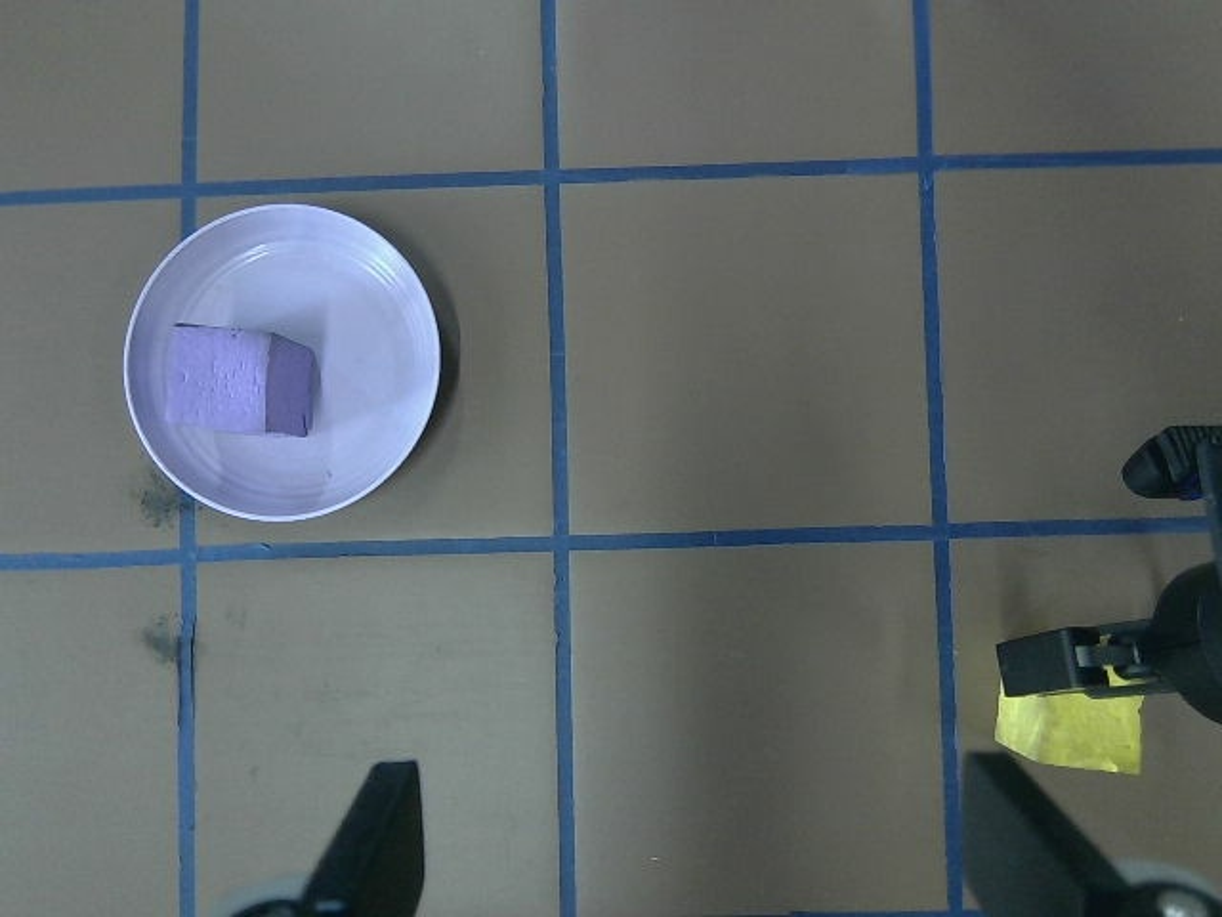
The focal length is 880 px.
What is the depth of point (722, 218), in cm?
57.4
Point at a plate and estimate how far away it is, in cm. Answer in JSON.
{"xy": [298, 272], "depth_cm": 57.4}
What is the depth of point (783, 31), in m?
0.581
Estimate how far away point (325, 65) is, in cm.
58.6
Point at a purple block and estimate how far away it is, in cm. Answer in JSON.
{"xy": [235, 381], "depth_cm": 50.7}
